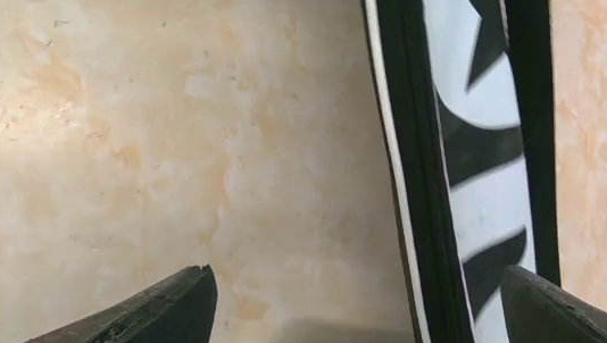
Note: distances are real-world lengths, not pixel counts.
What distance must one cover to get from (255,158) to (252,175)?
1.0 cm

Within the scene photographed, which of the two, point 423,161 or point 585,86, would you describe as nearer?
point 423,161

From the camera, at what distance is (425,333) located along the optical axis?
16.9 centimetres

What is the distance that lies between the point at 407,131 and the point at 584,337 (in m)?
0.085

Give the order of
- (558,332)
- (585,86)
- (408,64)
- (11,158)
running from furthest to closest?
(585,86)
(11,158)
(408,64)
(558,332)

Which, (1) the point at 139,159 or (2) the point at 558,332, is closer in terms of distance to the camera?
(2) the point at 558,332

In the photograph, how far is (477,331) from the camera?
0.170 meters

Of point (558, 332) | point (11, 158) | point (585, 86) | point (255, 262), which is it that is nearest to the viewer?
point (558, 332)

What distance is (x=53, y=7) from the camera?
27.0cm

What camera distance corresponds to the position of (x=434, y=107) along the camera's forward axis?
0.158m

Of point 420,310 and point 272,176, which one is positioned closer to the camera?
point 420,310

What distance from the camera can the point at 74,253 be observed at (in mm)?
269

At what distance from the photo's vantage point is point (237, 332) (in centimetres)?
29.8

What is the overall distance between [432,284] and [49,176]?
203 mm

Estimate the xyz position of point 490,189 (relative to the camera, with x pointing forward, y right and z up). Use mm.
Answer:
(177, 70, -6)

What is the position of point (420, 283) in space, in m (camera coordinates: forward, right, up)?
(0.166, 0.041, -0.039)

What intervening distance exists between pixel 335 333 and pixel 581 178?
0.862 ft

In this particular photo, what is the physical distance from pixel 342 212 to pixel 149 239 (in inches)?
4.68

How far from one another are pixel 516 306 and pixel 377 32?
8.9cm

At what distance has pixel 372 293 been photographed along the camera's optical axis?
0.331 m

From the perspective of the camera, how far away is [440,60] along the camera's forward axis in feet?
0.527

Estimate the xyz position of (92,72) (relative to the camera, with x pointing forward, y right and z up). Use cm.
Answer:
(27.5, -10.8, 5.1)

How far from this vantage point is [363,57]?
33.3 cm
